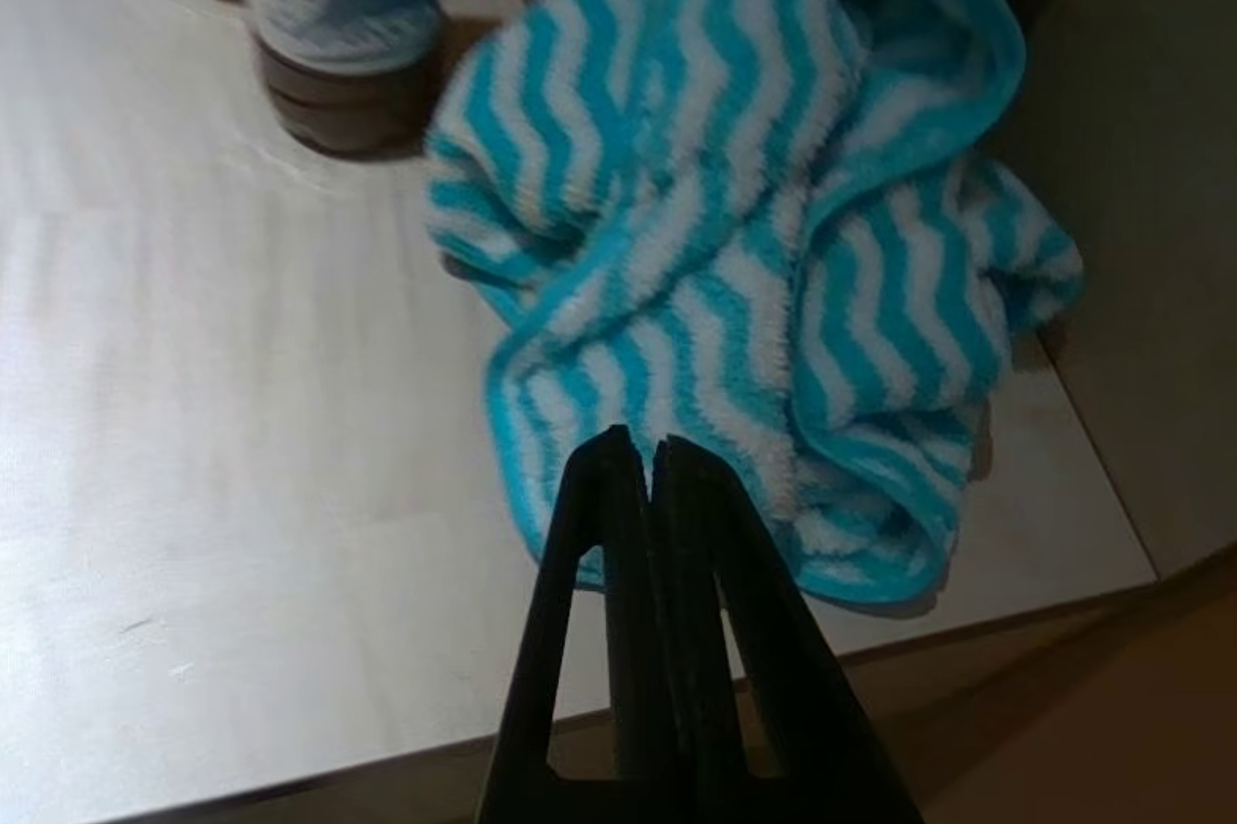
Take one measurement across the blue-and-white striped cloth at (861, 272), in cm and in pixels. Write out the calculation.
Physical size: about 19.9 cm
Endpoints: (466, 272), (1080, 272)
Size in pixels = 1080 - 466 = 614 px
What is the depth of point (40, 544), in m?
0.296
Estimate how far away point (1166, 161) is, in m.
0.300
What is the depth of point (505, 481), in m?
0.306
